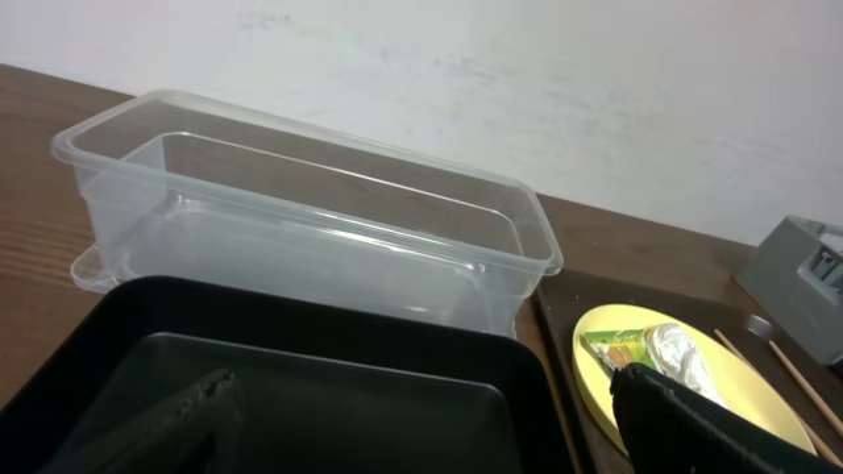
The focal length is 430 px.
the black tray located at (303, 382) depth value:
26.9 cm
the black tray located at (303, 382) left-right relation to gripper:
Left
